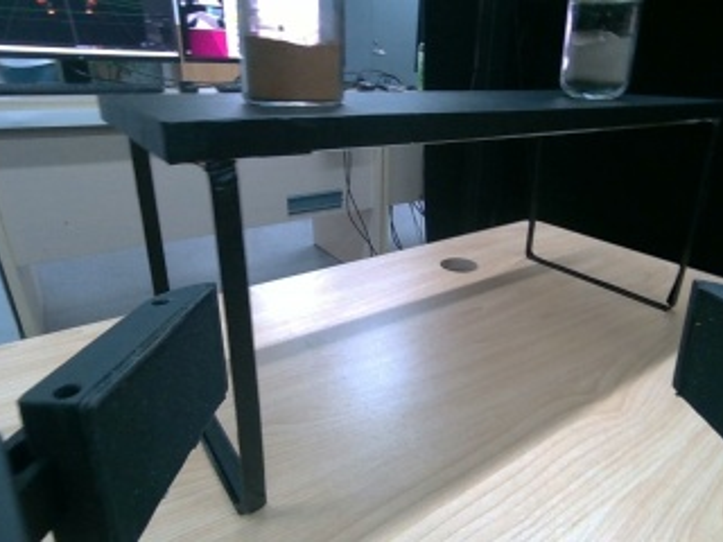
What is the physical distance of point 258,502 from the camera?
1.124 ft

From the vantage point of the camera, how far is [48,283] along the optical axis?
7.693ft

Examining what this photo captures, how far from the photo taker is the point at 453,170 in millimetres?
1937

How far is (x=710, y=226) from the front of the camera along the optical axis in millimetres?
1058

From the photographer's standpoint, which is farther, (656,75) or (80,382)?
(656,75)

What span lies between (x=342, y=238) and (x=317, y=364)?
2001mm

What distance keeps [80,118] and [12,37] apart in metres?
0.283

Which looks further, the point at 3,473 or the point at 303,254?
the point at 303,254

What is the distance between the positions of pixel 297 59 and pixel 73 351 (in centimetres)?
41.3

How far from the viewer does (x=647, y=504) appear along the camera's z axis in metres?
0.331

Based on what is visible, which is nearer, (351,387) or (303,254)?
(351,387)

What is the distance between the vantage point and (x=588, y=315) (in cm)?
61.9

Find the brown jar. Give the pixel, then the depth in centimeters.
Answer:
(290, 57), 32.7 centimeters

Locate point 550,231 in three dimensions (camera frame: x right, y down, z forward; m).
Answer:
(0.383, -0.080, 0.969)

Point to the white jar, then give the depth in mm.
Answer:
(599,53), 505 mm

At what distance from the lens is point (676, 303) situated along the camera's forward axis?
0.650m

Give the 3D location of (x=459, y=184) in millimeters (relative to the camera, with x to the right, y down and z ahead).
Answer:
(391, -343, 1919)

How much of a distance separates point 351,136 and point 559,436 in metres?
0.302

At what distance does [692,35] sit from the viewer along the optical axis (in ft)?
3.407
